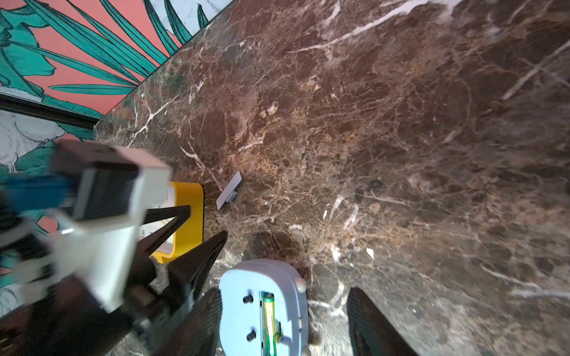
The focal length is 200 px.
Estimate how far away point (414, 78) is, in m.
0.163
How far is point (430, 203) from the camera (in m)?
0.153
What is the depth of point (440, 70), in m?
0.154
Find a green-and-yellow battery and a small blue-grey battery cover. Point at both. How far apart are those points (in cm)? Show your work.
Green-and-yellow battery: pixel (268, 311), depth ≈ 17.7 cm
Small blue-grey battery cover: pixel (228, 191), depth ≈ 27.0 cm
Difference across the image ≈ 11.4 cm
Depth difference = 27.0 − 17.7 = 9.3 cm
Distance = √(difference across the image² + depth difference²) = √(11.4² + 9.3²) = 14.7 cm
